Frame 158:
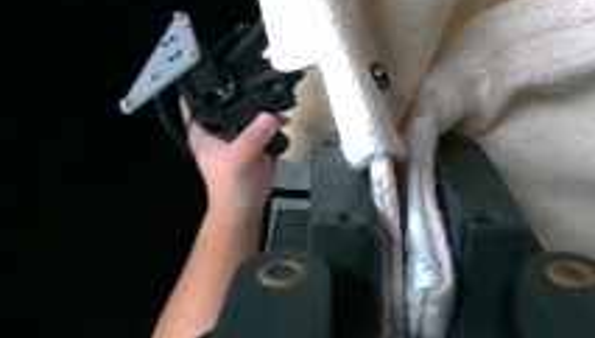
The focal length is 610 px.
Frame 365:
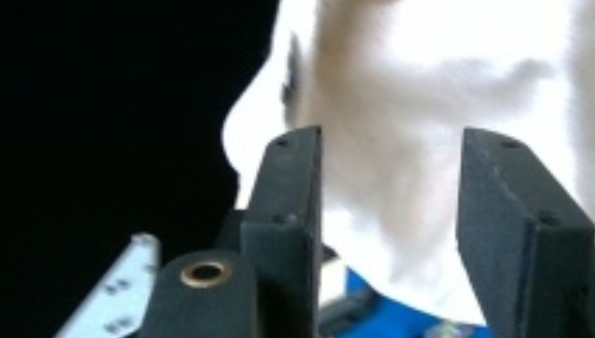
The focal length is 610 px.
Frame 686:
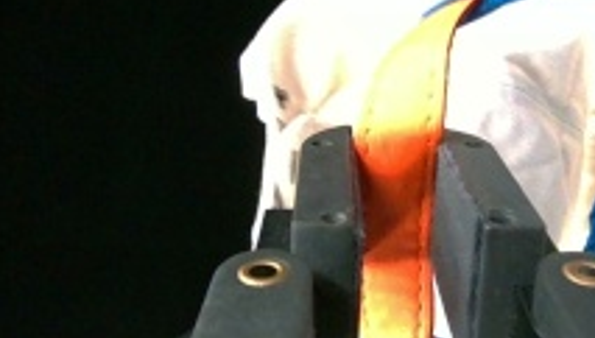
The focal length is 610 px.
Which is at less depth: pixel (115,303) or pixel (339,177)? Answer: Pixel (339,177)
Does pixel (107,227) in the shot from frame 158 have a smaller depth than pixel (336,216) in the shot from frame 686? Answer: No
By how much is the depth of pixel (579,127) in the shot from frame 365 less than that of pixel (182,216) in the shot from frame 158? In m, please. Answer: 1.31 metres
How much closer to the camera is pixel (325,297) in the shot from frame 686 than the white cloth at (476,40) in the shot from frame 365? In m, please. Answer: 0.08 metres
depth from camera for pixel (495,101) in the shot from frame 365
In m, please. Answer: 0.17 metres
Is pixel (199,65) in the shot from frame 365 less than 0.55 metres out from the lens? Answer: No
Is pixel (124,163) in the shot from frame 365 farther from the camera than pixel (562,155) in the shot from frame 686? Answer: Yes
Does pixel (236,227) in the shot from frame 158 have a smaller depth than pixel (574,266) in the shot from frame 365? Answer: No
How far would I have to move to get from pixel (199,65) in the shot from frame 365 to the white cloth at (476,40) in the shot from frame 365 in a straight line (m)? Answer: 1.15 metres
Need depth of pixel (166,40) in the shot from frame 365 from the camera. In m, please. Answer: 1.22 metres
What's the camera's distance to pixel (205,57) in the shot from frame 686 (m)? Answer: 1.30 metres
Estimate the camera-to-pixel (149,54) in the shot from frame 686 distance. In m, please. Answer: 1.24 metres
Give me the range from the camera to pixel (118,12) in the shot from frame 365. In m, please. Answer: 1.15 metres
